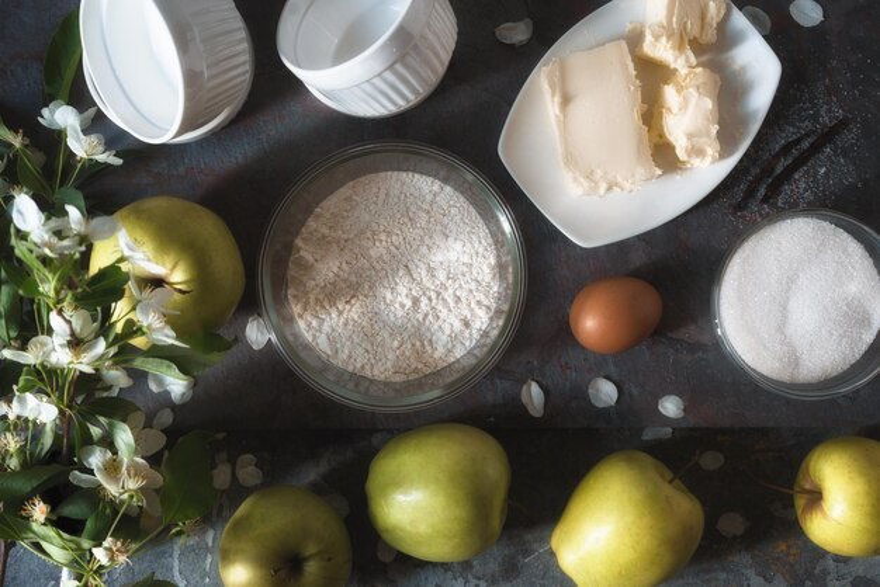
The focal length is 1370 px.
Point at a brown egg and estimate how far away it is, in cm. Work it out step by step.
Pixel: (615, 313)
Edges: (571, 329), (660, 299)
Size in the image = √((660 − 571)² + (329 − 299)²) = 94 px
Physical size ≈ 5.7 cm
Depth = focal length × physical size ÷ size in the image = 1370 × 5.7 ÷ 94 = 83.1 cm
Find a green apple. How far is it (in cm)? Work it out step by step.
Pixel: (183, 260)
Edges: (127, 205), (231, 315)
Size in the image = √((231 − 127)² + (315 − 205)²) = 151 px
Physical size ≈ 9.0 cm
Depth = focal length × physical size ÷ size in the image = 1370 × 9.0 ÷ 151 = 81.7 cm
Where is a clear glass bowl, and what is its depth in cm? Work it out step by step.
Pixel: (298, 218)
Edges: (388, 142), (394, 409)
Size in the image = √((394 − 388)² + (409 − 142)²) = 267 px
Physical size ≈ 16.9 cm
Depth = focal length × physical size ÷ size in the image = 1370 × 16.9 ÷ 267 = 86.7 cm
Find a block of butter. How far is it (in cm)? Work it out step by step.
Pixel: (599, 118)
Edges: (582, 51), (616, 188)
Size in the image = √((616 − 582)² + (188 − 51)²) = 141 px
Physical size ≈ 8.7 cm
Depth = focal length × physical size ÷ size in the image = 1370 × 8.7 ÷ 141 = 84.5 cm
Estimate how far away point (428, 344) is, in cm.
85.6
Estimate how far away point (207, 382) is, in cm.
87.4
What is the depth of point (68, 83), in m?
0.854
